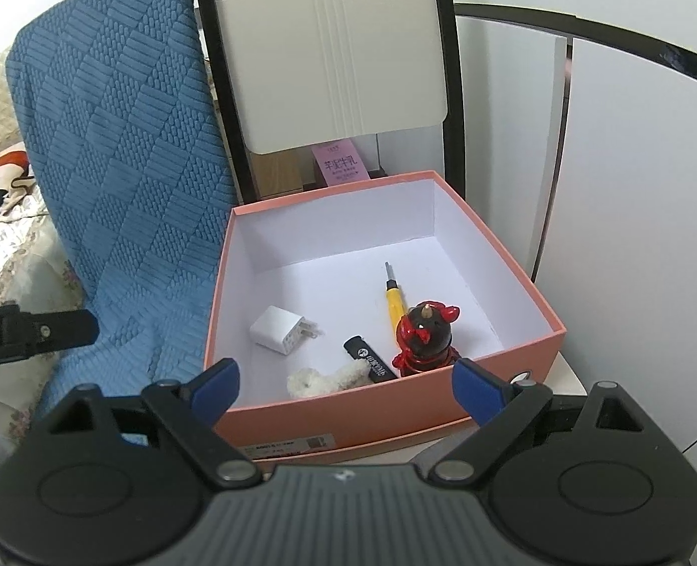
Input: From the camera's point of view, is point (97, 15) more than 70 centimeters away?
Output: No.
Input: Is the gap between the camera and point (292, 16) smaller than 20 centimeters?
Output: No.
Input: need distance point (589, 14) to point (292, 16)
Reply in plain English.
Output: Point (589, 14) and point (292, 16) sit about 36 centimeters from each other.
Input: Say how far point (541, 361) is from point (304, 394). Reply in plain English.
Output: Going straight from point (541, 361) to point (304, 394) covers 23 centimeters.
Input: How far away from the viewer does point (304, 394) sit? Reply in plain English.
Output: Point (304, 394) is at a depth of 36 centimeters.
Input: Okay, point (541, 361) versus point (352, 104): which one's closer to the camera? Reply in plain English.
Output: For point (541, 361) versus point (352, 104), closer to the camera is point (541, 361).
